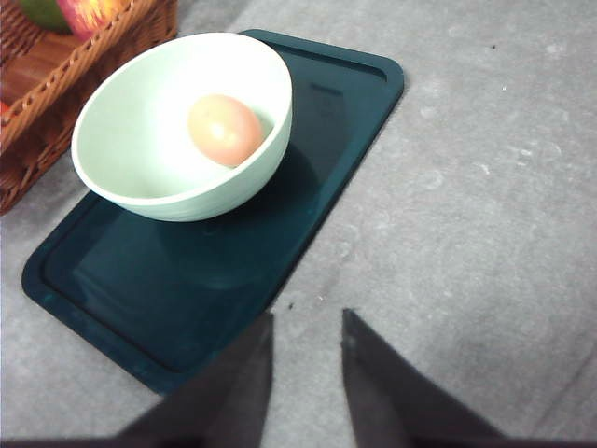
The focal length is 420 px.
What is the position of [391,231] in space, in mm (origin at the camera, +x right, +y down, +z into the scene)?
(50, 5, 250)

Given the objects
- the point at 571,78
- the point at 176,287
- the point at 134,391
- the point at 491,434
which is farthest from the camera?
the point at 571,78

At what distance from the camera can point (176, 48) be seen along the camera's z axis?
0.911 ft

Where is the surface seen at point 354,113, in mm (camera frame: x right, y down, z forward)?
(33, -77, 297)

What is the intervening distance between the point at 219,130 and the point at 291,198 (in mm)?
61

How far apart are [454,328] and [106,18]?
327 mm

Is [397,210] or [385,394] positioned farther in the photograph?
[397,210]

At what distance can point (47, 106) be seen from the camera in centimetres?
27.9

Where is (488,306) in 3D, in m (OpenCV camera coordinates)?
(0.094, 0.043, 0.218)

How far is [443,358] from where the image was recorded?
21.0 centimetres

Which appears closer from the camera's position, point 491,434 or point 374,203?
point 491,434

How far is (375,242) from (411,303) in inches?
1.66

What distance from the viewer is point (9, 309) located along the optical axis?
271 mm

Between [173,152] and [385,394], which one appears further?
[173,152]

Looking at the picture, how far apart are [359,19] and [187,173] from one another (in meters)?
0.197

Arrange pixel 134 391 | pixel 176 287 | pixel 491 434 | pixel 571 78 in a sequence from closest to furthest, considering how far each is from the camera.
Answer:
pixel 491 434 < pixel 134 391 < pixel 176 287 < pixel 571 78

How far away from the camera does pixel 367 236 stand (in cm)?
25.2

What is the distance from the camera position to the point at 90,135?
0.813ft

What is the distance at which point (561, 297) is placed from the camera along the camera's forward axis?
21.4 centimetres

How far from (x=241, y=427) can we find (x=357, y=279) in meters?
0.162

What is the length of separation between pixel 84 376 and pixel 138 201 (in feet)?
0.356

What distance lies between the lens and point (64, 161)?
33.2 cm

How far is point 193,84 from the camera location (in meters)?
0.289
